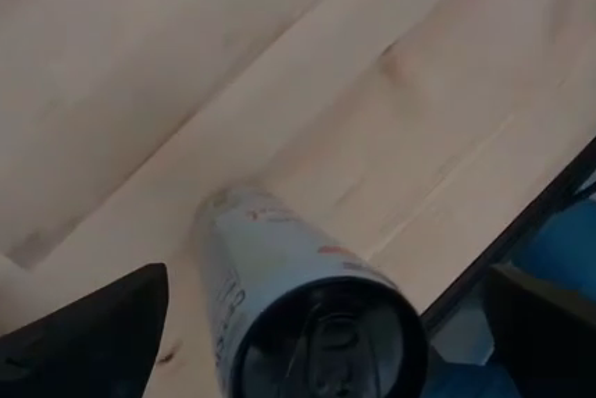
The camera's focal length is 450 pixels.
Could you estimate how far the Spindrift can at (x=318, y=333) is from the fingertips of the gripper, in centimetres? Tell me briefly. The Spindrift can at (x=318, y=333) sits 1.7 cm from the gripper's fingertips.
